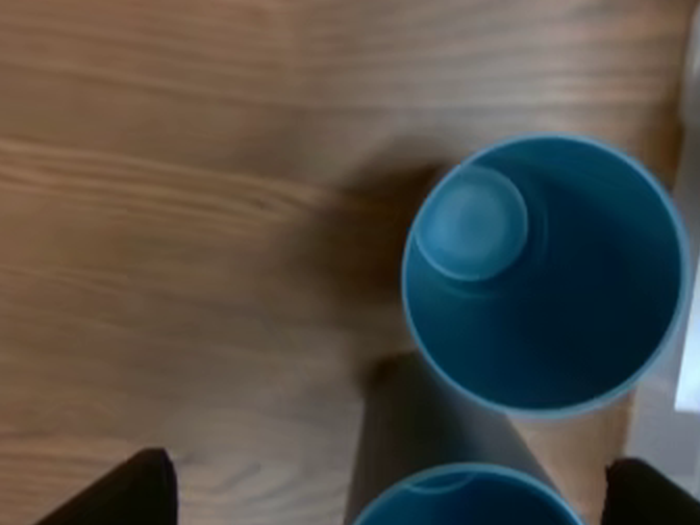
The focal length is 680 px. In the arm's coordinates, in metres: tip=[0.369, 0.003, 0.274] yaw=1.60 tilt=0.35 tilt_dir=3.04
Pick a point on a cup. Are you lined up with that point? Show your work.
Cup: at (544, 259)
Where the gripper would land: (370, 245)
Gap right in the picture ~ 0.088 m
Gap up in the picture ~ -0.003 m
Picture right, in the arm's axes = (cos(yaw), sin(yaw)) = (cos(1.60), sin(1.60)) = (-0.029, 1.000)
Picture up, in the arm's axes = (-sin(yaw), cos(yaw)) = (-1.000, -0.029)
Move = gap right * picture right + gap up * picture up = 0.088 * (-0.029, 1.000) + (-0.003) * (-1.000, -0.029) = (0.000, 0.088) m
Goal = tip + move = (0.369, 0.003) + (0.000, 0.088) = (0.369, 0.091) m
Distance to move = sqrt(0.000**2 + 0.088**2) = 0.088 m
Lined up (within 0.02 m)? 0.088 >= 0.02, so no
